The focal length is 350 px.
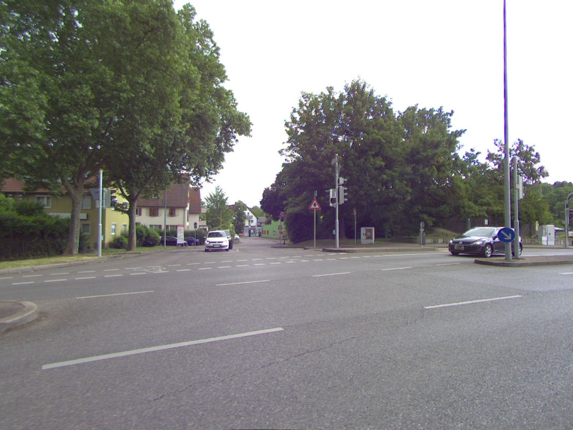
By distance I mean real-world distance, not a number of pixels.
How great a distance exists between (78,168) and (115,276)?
17.4m

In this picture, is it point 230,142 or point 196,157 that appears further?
point 230,142

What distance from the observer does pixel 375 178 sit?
3195 cm

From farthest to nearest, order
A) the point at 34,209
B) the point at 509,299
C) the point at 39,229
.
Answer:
the point at 34,209, the point at 39,229, the point at 509,299

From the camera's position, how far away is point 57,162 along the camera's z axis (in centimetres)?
1781

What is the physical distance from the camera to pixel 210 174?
31441 mm

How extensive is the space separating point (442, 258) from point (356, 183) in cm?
1780

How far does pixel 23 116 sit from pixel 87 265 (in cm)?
893

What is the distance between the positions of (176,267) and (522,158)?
37.2 metres

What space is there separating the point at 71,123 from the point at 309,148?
805 inches

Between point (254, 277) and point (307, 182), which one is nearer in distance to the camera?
point (254, 277)

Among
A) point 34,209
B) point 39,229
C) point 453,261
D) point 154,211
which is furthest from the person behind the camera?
point 154,211

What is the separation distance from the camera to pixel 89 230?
38.7m

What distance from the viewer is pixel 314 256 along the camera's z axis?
1480cm

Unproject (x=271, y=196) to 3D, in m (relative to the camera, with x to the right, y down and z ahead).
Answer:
(-2.49, -2.95, 57.97)

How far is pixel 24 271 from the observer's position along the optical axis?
34.0 ft

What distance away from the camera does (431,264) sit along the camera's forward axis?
12.7 metres

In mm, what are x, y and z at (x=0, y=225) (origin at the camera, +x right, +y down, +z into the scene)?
(-21110, 726, 24839)

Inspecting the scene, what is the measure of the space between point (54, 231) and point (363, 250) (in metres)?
25.7

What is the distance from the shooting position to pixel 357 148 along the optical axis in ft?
103

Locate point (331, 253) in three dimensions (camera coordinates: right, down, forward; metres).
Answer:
(1.97, 1.66, 15.82)

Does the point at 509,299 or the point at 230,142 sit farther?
the point at 230,142

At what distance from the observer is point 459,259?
561 inches
